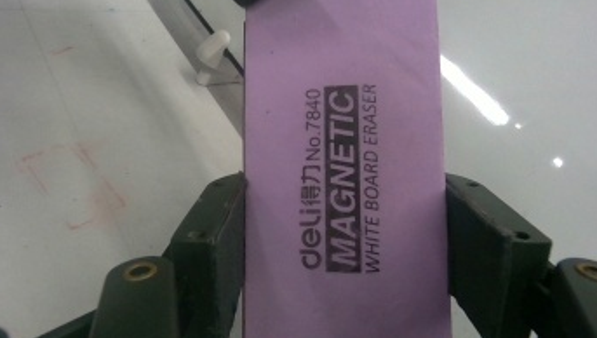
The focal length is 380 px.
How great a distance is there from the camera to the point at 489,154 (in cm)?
15.8

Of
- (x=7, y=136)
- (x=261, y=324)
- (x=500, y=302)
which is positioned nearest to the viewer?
(x=500, y=302)

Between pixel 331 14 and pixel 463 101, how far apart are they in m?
0.103

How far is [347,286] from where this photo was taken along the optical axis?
79 millimetres

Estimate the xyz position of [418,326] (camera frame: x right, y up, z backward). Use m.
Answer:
(0.025, -0.033, -0.077)

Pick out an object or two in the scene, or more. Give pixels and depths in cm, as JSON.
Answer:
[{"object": "purple eraser", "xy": [343, 103], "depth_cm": 8.5}]

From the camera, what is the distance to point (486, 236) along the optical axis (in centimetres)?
6.6

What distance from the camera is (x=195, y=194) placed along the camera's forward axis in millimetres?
188

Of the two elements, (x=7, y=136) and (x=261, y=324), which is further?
(x=7, y=136)

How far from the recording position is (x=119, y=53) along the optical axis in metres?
0.235

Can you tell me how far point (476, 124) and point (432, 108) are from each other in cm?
9.4

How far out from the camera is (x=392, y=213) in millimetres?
80

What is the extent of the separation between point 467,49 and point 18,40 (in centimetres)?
23.5

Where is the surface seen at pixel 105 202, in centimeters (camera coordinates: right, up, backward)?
(-8.6, -1.5, -16.9)

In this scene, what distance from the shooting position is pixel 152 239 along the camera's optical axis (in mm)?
166

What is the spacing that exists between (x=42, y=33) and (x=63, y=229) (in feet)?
0.435

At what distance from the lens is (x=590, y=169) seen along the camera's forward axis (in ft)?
0.469

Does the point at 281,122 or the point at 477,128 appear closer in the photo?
the point at 281,122
